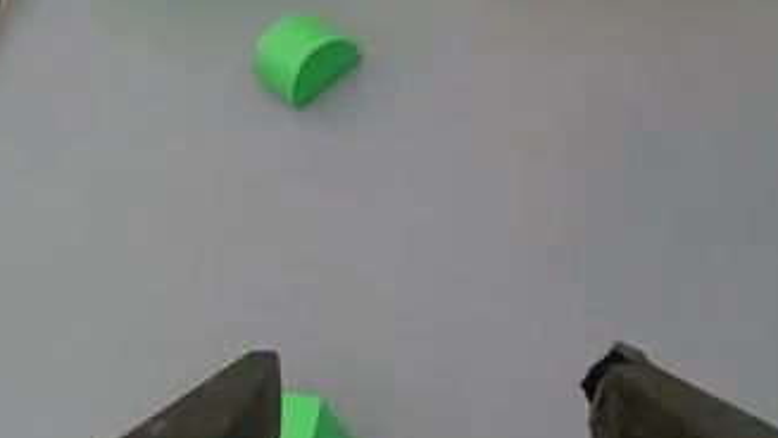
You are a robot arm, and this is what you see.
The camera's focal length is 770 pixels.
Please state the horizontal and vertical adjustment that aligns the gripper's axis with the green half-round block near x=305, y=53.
3.5cm to the left, 2.8cm up
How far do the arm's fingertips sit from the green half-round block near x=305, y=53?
23.8cm
